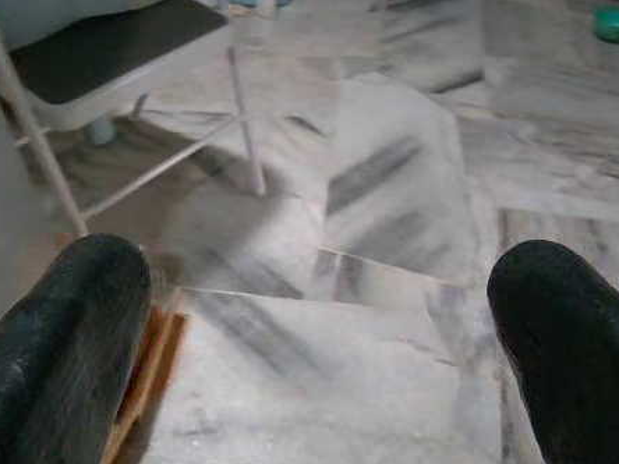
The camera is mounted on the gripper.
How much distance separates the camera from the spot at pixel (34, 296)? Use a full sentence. From the viewpoint of this photo, the spot at pixel (34, 296) is 74 mm away.
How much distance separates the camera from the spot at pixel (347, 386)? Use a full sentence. From the viewpoint of this photo, the spot at pixel (347, 386) is 902 mm away.
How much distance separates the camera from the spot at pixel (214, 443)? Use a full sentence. From the viewpoint of this photo, the spot at pixel (214, 443) is 819 mm away.
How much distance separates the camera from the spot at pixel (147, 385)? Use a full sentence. From the viewpoint of this photo, the spot at pixel (147, 385) is 828 mm away.
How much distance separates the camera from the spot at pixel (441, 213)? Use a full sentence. From the viewpoint of this photo, the spot at pixel (441, 213) is 1183 mm away.
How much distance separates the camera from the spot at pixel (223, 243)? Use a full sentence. From the viewpoint of this photo, the spot at pixel (223, 243) is 1081 mm away.
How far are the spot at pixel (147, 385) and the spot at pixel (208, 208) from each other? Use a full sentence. The spot at pixel (208, 208) lies at a distance from the spot at pixel (147, 385) of about 418 mm.
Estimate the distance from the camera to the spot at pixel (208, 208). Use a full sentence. The spot at pixel (208, 208) has a depth from the camera of 1139 mm.
